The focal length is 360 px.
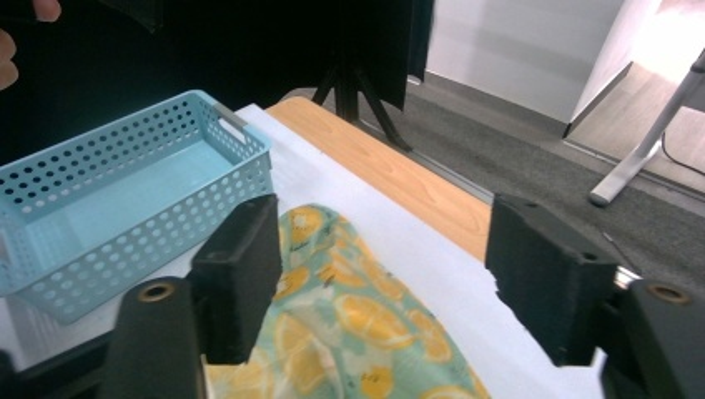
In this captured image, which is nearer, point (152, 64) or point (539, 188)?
point (152, 64)

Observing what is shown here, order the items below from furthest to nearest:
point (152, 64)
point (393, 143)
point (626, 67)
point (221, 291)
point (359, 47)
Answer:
point (626, 67) → point (393, 143) → point (359, 47) → point (152, 64) → point (221, 291)

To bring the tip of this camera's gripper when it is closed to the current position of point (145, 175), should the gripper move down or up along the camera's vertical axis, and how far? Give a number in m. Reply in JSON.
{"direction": "up", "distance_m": 0.041}

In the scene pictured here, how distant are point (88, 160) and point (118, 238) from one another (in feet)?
0.664

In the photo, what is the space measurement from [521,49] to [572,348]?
66.66 inches

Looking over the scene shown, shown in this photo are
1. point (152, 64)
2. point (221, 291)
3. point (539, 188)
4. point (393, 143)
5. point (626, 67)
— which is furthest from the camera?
point (626, 67)

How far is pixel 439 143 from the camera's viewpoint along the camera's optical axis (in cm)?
157.7

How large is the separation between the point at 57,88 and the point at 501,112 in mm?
1644

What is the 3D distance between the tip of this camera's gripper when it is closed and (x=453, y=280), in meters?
0.302

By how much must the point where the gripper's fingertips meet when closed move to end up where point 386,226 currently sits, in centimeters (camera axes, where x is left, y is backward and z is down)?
(-3.4, -33.5, 2.8)

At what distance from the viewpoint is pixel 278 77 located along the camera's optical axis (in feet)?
4.337

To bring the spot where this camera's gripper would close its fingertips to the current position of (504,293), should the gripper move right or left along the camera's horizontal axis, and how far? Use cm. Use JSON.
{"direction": "right", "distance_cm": 3.1}

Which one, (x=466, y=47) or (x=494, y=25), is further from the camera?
(x=466, y=47)

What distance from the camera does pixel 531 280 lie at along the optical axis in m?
0.083

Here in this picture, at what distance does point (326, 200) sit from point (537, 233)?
41.3 cm

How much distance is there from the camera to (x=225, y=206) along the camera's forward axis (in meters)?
0.437

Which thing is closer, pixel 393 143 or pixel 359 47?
pixel 359 47

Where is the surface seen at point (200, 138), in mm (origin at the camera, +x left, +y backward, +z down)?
(245, -583, -97)

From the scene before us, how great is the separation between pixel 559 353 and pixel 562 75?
1663mm

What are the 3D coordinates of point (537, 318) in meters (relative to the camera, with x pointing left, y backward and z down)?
(-0.042, -0.080, 0.027)

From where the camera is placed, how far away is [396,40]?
52.27 inches

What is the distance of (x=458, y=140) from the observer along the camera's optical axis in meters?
1.588

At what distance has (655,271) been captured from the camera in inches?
43.16

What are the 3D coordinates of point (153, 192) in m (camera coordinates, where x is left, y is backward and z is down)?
(0.278, -0.506, -0.010)

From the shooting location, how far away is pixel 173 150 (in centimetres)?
56.0

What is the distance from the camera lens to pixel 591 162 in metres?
1.453

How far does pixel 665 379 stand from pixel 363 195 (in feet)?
1.455
